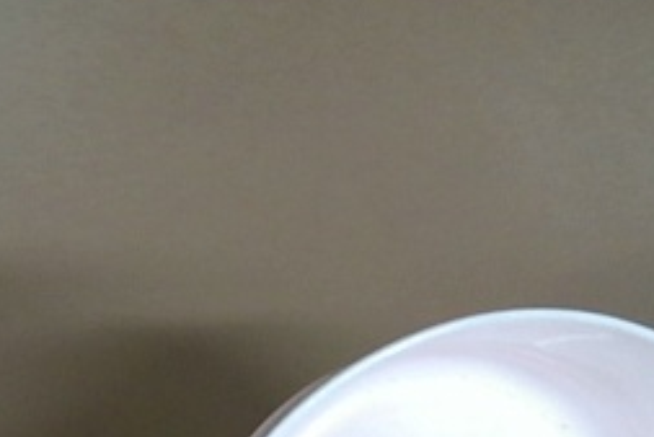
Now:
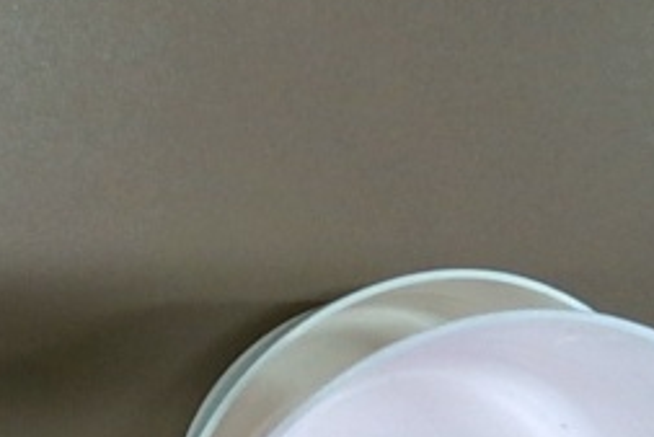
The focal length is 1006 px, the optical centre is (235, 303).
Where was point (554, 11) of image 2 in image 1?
out of view
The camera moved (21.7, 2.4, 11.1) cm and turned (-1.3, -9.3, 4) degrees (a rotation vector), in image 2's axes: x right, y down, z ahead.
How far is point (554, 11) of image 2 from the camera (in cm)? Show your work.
Same point in image 1: out of view, so can't triangulate
Depth ≈ 24.1 cm
